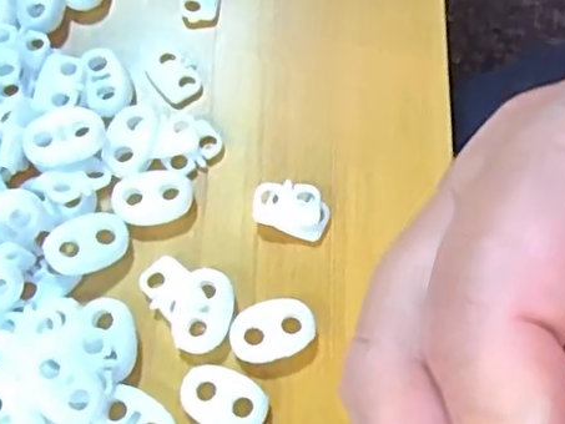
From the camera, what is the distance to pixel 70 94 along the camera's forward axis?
0.216m

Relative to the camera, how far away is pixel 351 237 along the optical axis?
211 mm

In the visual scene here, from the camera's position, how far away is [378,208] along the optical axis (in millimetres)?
213

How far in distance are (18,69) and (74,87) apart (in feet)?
0.055

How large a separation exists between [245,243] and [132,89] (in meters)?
0.058

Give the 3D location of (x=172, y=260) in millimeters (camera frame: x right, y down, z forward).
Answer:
(-30, 13, 204)

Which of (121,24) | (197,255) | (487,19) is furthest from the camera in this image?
(487,19)

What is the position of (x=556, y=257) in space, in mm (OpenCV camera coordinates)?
(39, 6, 107)

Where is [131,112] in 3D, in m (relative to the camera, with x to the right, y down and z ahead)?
(-0.044, -0.029, 0.216)

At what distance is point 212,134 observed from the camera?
0.219 meters

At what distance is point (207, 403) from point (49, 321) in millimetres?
46

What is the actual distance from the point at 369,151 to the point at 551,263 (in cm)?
11.7

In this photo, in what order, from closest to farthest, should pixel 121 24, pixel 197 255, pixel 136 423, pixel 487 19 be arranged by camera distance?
pixel 136 423
pixel 197 255
pixel 121 24
pixel 487 19

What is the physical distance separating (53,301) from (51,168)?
3.7 centimetres

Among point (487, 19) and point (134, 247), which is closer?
point (134, 247)

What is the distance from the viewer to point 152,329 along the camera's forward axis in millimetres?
200

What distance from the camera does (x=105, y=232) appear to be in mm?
205

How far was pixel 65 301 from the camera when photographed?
19.7cm

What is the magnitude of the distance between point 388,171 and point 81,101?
9.1cm

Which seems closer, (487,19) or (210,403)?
(210,403)

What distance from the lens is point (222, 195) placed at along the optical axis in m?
0.214

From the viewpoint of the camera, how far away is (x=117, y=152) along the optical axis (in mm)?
212

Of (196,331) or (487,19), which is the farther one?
(487,19)
